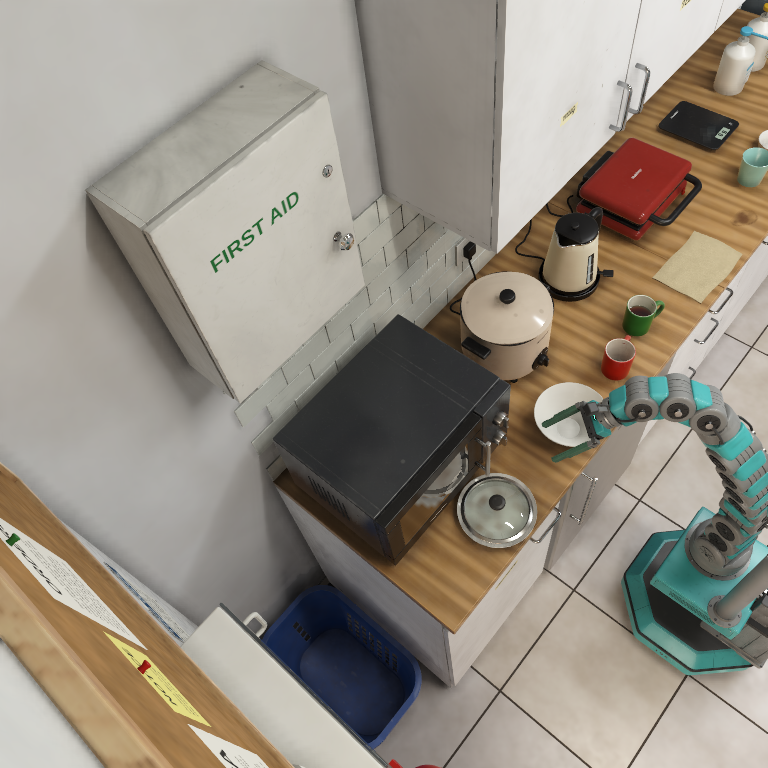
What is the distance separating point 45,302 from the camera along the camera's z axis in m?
1.10

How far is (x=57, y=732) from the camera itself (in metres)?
0.38

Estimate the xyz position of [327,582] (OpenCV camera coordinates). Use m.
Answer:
(-0.209, 0.734, 2.692)

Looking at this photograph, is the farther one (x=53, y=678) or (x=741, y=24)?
(x=741, y=24)

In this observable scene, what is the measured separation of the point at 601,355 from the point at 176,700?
5.441ft

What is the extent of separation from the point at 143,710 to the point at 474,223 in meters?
1.17

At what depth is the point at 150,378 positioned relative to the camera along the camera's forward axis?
1372 mm

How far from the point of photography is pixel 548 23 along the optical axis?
1.17 meters

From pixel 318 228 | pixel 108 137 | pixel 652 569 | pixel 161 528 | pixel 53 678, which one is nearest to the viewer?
pixel 53 678

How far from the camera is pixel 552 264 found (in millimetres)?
2104

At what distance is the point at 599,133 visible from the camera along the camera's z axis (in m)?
1.58

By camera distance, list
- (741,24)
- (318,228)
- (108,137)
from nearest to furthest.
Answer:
(108,137) < (318,228) < (741,24)

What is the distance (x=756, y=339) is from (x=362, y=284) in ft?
7.42

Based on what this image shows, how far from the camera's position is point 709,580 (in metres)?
2.10

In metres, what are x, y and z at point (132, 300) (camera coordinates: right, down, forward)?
(-0.426, -0.142, 1.235)

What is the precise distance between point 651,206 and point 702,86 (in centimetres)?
76.7

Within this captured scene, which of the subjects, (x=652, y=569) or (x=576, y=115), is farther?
(x=652, y=569)

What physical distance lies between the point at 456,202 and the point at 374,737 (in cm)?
171.5

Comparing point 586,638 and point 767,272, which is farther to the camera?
point 767,272

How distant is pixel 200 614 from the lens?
204.9 cm

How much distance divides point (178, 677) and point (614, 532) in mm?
2206

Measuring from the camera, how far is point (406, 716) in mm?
2440

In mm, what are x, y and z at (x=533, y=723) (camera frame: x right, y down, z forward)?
(490, 1114, 2388)
